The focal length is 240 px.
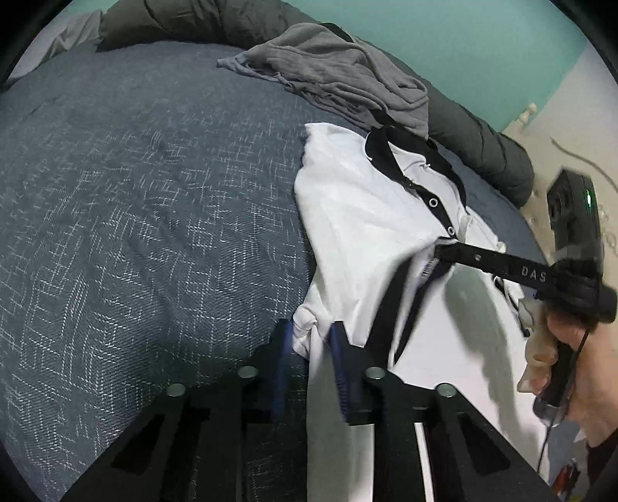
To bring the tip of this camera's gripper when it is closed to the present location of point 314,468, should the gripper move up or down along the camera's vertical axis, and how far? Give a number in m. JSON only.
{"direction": "down", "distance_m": 0.060}

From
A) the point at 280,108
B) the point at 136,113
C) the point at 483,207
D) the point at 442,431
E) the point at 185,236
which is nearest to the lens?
the point at 442,431

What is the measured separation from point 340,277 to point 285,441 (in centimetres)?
9.5

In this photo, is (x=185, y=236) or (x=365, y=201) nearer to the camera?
(x=185, y=236)

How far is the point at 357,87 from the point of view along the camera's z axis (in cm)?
33.4

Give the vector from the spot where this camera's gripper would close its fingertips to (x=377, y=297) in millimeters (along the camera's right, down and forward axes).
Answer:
(43, -14, 9)

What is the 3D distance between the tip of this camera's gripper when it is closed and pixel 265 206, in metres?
0.08

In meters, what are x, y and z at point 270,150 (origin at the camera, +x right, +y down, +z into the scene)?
(-0.033, -0.098, 0.187)

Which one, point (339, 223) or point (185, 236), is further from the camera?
point (339, 223)

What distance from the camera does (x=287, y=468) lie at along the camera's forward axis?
0.08 metres

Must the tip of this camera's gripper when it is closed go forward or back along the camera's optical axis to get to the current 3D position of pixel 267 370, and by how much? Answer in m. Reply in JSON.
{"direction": "back", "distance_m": 0.049}

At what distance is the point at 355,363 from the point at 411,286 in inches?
3.50

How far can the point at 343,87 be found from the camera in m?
0.33

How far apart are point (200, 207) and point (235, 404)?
10.8 centimetres

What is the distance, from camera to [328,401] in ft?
0.31

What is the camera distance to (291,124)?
0.23 metres

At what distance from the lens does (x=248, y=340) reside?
10.2 cm

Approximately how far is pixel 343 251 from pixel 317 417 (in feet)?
0.32

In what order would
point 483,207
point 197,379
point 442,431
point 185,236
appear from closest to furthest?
point 442,431 → point 197,379 → point 185,236 → point 483,207

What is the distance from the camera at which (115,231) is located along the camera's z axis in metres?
0.09

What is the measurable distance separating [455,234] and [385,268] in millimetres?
170

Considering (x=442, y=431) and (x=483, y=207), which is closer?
(x=442, y=431)

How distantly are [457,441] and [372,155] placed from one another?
0.29m

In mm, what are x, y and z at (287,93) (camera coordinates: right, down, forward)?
(-31, -257, 290)

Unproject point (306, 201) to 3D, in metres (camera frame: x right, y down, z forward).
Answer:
(-0.002, -0.043, 0.162)

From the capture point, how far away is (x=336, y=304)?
127mm

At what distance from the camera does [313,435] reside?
0.293ft
